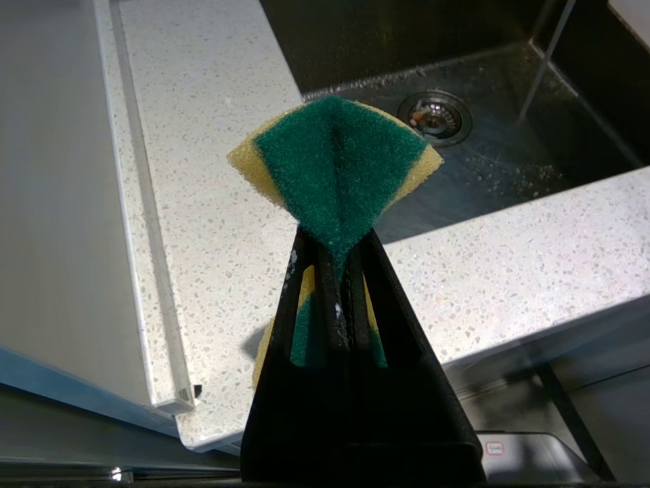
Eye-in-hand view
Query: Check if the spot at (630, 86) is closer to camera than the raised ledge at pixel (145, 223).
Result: No
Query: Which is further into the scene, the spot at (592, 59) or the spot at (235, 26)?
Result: The spot at (592, 59)
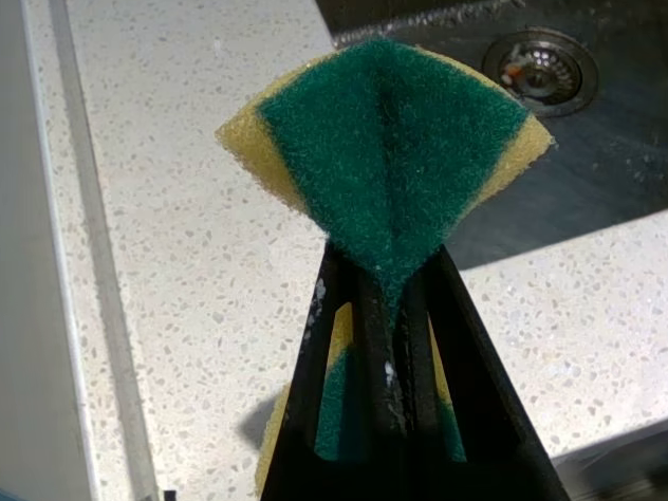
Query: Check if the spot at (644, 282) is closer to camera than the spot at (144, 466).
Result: No
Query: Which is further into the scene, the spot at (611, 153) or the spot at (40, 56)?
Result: The spot at (611, 153)
